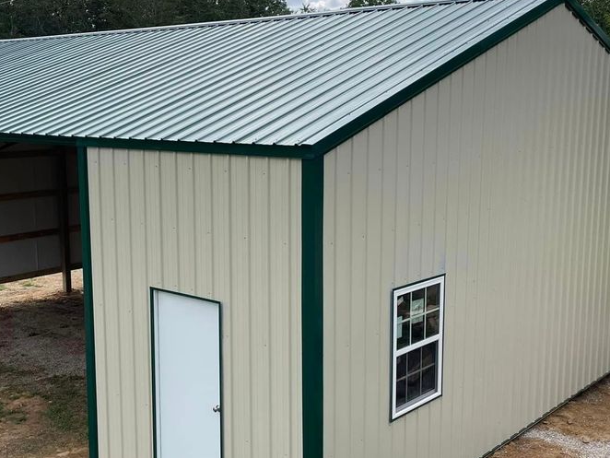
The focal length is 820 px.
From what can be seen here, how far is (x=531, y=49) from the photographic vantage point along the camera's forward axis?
8224mm

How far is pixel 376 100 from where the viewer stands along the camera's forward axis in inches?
244

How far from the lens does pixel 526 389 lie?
28.9 ft

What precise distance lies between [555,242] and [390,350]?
322 centimetres

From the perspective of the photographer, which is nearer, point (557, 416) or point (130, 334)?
point (130, 334)

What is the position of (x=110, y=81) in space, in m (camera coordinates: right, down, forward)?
(-2.26, -1.71, 9.39)

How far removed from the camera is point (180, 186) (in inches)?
252

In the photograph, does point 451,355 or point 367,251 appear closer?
point 367,251

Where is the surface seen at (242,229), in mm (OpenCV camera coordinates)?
(-463, 7, 6069)

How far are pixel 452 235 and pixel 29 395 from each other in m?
5.66

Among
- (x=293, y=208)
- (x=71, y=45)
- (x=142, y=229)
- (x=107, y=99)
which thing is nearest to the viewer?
(x=293, y=208)

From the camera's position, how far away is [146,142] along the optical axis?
21.2 ft

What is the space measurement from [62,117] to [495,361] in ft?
16.0

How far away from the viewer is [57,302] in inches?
581

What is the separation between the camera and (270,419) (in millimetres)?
6111

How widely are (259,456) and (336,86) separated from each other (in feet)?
10.1

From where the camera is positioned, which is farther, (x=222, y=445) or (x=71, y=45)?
(x=71, y=45)

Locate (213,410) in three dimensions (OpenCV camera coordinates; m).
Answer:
(-0.73, 1.45, 6.51)

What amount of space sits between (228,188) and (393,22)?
12.7 ft

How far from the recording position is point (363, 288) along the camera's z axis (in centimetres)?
624

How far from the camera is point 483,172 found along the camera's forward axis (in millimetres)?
7645

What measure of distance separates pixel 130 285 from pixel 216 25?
5.57m

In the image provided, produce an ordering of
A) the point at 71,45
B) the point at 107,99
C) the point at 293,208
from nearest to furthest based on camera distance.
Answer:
1. the point at 293,208
2. the point at 107,99
3. the point at 71,45
